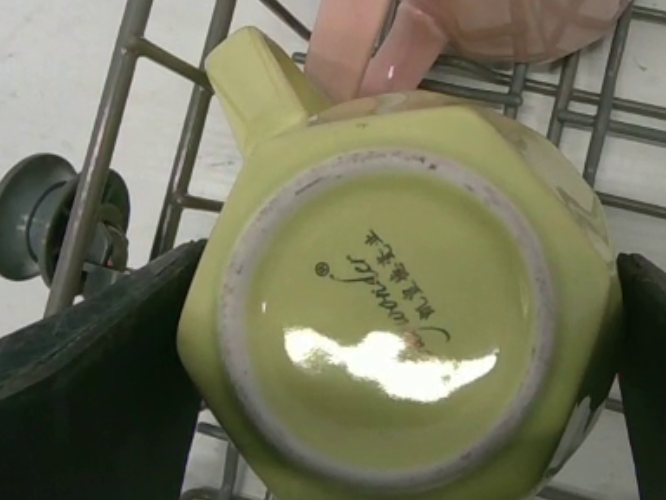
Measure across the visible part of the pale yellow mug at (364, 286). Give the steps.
Physical span ~ 6.2 cm
Edges: (200, 268), (619, 314)
Span in the image = sqrt((619 - 200)**2 + (314 - 268)**2) = 422 px
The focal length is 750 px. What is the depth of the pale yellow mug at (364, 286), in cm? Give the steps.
Distance from the camera = focal length * physical span / span in the image = 750 * 6.2 / 422 = 11.0 cm
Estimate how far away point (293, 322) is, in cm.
10.3
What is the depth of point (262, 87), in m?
0.14
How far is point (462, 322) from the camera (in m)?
0.10
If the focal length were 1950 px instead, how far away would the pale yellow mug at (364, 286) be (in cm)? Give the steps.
Distance from the camera = focal length * physical span / span in the image = 1950 * 6.2 / 422 = 28.6 cm
